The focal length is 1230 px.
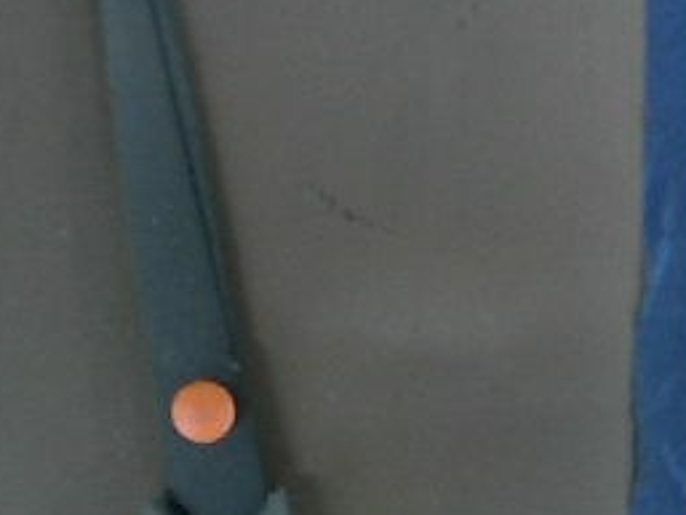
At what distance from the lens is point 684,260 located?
203 millimetres

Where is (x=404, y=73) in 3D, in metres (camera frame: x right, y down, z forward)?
(0.009, -0.029, 0.197)

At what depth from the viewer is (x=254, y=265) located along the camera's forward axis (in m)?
0.199

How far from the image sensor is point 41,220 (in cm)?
19.6

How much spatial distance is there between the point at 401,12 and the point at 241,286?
0.163 feet

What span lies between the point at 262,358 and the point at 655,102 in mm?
74

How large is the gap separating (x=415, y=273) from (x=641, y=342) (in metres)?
0.039

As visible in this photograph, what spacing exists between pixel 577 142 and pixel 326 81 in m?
0.041

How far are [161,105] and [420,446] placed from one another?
6.9 centimetres

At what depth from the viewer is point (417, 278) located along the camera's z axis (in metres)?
0.201

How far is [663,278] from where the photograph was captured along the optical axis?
0.665ft

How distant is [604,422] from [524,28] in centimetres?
6.5

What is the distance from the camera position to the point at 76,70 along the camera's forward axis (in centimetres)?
19.4

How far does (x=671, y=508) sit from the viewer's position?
0.207 metres

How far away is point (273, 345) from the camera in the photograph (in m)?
0.201

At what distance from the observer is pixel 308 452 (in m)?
0.203

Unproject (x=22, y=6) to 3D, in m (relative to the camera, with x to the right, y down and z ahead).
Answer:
(-0.049, -0.038, 0.193)

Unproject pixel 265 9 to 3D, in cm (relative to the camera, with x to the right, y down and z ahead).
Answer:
(-1.2, -3.8, 19.5)
